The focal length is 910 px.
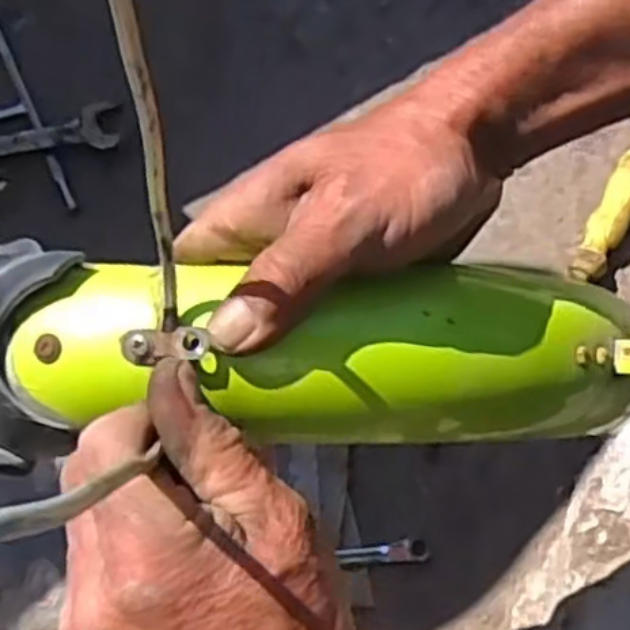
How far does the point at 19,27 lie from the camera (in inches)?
28.47

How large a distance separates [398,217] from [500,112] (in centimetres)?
5.8

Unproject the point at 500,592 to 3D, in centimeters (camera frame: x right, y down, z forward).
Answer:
(11.9, 17.8, 57.8)

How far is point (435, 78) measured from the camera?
319mm

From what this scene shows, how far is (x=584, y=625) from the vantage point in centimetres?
55.0

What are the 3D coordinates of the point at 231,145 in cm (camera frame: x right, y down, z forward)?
(-6.2, -12.6, 68.0)

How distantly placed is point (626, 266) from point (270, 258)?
42.9 centimetres

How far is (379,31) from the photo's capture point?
0.714 m

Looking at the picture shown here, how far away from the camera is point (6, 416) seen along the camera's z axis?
328mm

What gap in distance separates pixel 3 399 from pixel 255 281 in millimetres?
105

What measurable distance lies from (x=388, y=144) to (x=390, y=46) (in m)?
0.437

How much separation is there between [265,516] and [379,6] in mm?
542

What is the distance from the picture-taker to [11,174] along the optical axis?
0.667 meters

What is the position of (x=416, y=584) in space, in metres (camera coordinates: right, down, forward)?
(0.065, 0.174, 0.581)

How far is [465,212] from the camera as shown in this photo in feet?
1.025

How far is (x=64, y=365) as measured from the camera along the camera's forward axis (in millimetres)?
325

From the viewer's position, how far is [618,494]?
581 mm
